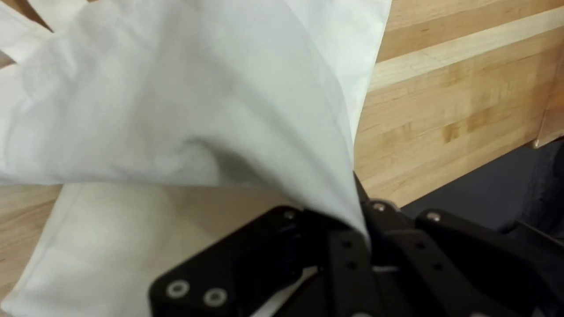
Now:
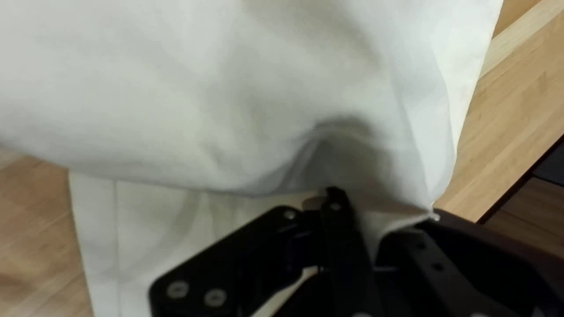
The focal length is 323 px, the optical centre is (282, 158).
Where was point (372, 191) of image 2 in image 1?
moved
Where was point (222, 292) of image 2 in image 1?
on the gripper
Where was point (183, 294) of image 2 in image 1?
on the gripper
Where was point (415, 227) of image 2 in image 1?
on the gripper
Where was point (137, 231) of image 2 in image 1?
out of view
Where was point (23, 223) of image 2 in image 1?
out of view
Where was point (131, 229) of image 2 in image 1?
out of view
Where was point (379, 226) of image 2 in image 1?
on the gripper
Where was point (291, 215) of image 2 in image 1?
on the gripper
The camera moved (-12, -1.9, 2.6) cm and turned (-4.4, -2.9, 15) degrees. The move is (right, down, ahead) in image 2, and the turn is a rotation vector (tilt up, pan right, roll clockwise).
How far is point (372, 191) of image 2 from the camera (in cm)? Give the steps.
Match in image 1: it moved, so can't triangulate
Estimated depth ≈ 13.1 cm
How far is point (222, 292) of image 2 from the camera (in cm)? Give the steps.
Match in image 1: it moves with the camera, so can't triangulate
Estimated depth ≈ 8.5 cm
